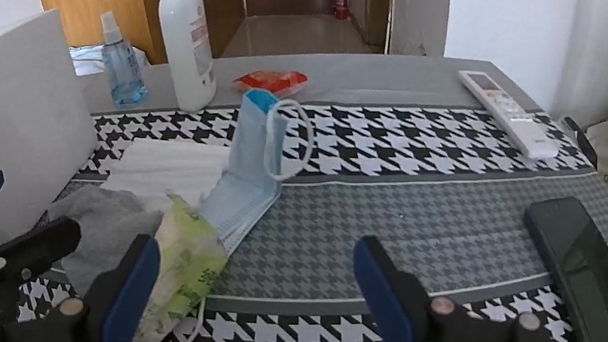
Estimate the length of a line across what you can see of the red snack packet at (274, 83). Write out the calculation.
Real size: about 8.5 cm
Edges: (235, 81), (304, 85)
Size in pixels = sqrt((304 - 235)^2 + (85 - 81)^2) = 69 px
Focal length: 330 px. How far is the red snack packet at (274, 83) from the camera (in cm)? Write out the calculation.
Distance from the camera = focal length * real size / size in pixels = 330 * 8.5 / 69 = 40.7 cm
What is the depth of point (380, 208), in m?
0.234
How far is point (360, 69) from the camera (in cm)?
43.9
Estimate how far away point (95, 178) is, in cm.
29.7
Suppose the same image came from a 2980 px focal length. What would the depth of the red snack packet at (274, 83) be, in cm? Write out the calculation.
Distance from the camera = focal length * real size / size in pixels = 2980 * 8.5 / 69 = 367.1 cm
